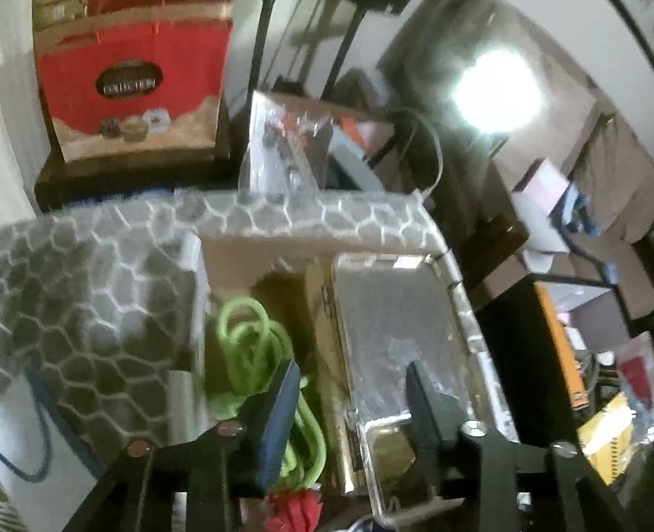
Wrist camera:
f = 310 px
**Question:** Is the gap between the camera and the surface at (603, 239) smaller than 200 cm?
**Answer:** yes

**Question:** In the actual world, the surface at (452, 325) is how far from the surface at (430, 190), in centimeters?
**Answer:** 40.6

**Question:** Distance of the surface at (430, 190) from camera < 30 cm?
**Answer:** no

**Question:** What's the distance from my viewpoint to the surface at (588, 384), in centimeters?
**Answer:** 27.1

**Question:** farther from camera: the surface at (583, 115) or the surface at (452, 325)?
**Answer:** surface at (583, 115)

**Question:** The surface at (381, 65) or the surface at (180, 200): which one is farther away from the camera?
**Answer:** surface at (381, 65)

